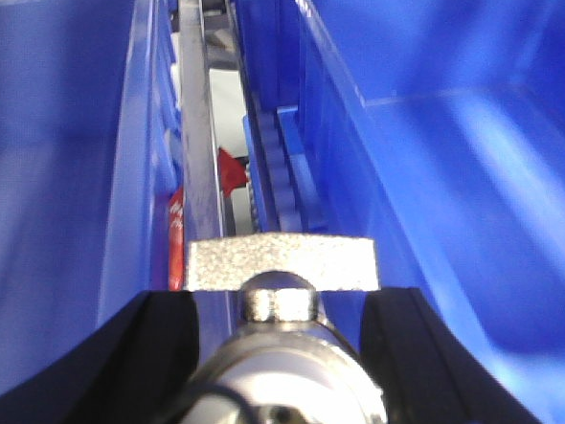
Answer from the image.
Q1. What's the distance from my viewpoint to the surface at (x=498, y=134) (m)?
A1. 0.539 m

Q2. Find out if the silvery valve located at (x=281, y=264) is farther than 0.2 m from the camera
A2. no

Q3. The surface at (x=299, y=121) is how far from the camera (m)?
A3. 0.552 m

Q4. In this picture, how far from the camera is the surface at (x=465, y=237) (m)?
A4. 0.453 m

Q5. Looking at this photo, what's the depth of the surface at (x=524, y=210) (m)?
A5. 0.470 m

